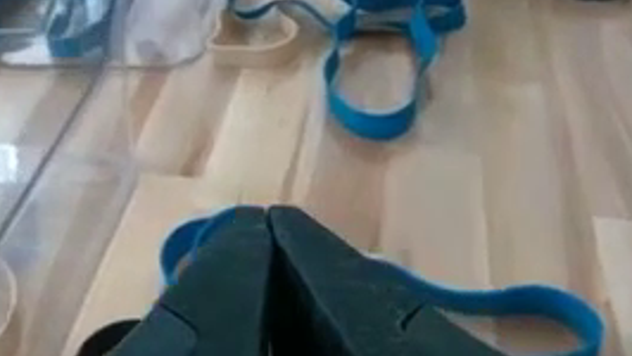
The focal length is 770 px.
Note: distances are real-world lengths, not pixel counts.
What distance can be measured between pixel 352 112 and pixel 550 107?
0.103 m

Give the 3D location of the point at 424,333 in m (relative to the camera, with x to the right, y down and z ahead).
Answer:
(0.009, 0.014, 0.072)

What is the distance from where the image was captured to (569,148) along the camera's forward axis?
39.2 cm

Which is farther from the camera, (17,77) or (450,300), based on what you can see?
(17,77)

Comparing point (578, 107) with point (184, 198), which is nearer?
point (184, 198)

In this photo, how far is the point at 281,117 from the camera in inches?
16.61

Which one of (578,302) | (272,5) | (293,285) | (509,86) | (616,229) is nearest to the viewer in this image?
(293,285)

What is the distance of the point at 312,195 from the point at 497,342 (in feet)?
0.361

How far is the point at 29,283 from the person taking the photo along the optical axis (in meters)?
0.331

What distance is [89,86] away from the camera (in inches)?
17.84

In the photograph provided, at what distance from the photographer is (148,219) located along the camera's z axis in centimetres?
36.1

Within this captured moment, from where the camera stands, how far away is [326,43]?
1.564 ft

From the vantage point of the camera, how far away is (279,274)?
88 mm

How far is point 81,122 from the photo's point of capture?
16.79 inches

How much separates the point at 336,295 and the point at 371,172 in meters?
0.305

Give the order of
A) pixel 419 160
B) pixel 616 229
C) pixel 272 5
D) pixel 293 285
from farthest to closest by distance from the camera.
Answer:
pixel 272 5 → pixel 419 160 → pixel 616 229 → pixel 293 285

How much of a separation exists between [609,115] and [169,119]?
0.749ft

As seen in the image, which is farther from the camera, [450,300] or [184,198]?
[184,198]

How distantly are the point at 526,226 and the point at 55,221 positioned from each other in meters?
0.215

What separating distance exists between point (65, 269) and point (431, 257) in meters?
0.159

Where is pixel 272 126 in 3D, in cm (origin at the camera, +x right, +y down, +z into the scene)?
(-2.5, -2.8, 41.6)

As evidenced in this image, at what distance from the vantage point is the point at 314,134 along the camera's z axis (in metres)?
0.409

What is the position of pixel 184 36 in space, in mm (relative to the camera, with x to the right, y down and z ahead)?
(-86, -91, 488)
